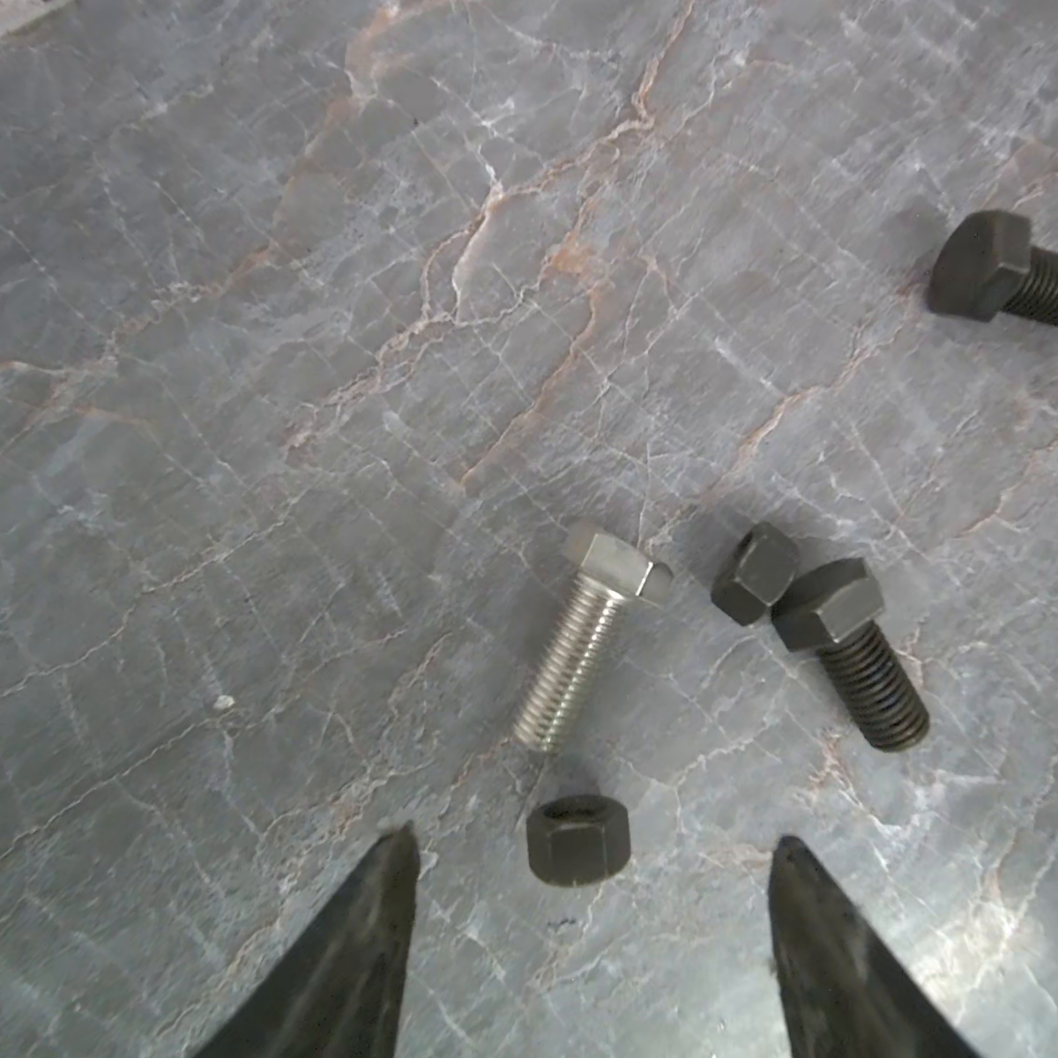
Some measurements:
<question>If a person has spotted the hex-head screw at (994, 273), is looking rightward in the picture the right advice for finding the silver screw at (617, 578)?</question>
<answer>no</answer>
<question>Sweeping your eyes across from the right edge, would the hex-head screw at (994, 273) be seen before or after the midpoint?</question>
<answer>before</answer>
